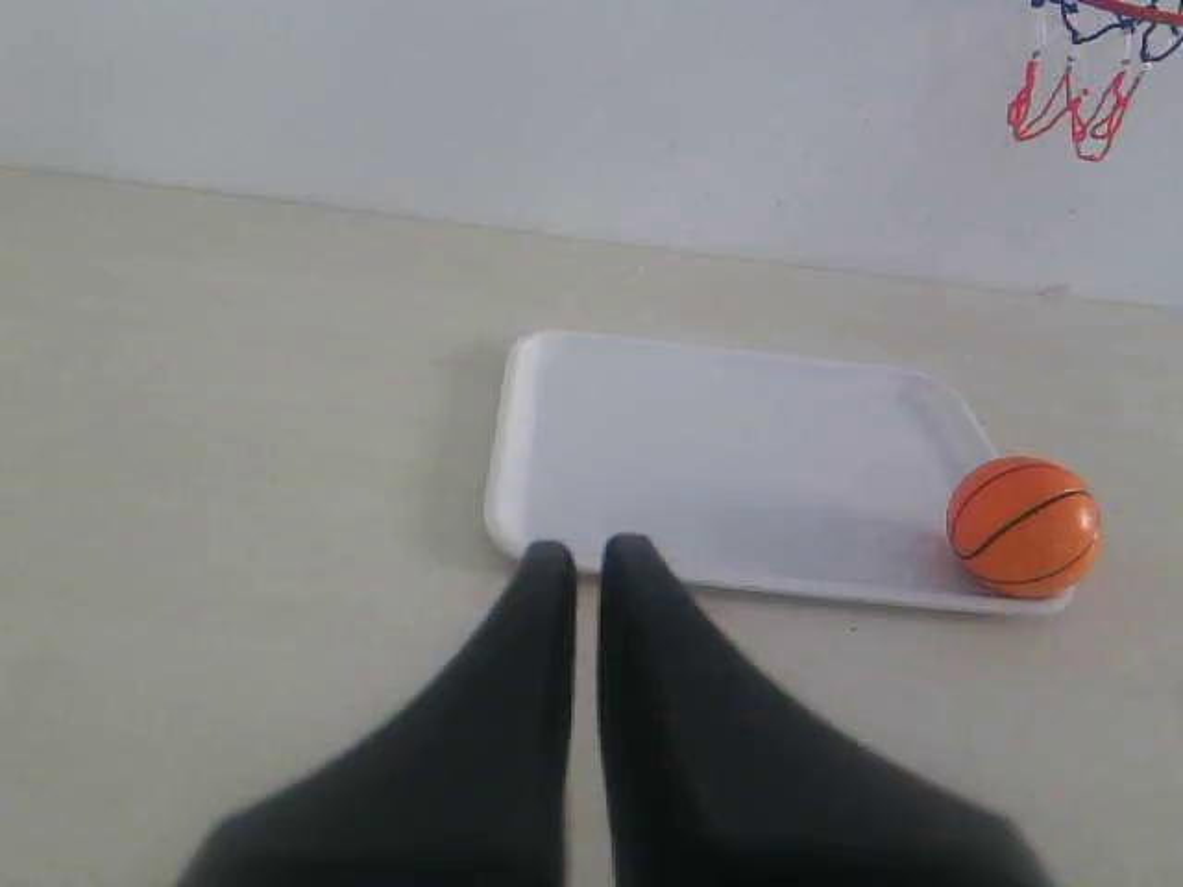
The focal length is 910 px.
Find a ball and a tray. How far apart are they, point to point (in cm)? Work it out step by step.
Ball: pixel (1024, 527), depth ≈ 37.0 cm
Tray: pixel (721, 462), depth ≈ 46.1 cm
Offset in the image plane ≈ 11.0 cm
Depth offset = 46.1 - 37.0 = 9.1 cm
Total distance = √(offset in the image plane² + depth offset²) = √(11.0² + 9.1²) = 14.3 cm
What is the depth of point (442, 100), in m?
0.634
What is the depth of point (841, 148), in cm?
64.0
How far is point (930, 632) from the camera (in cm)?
37.8
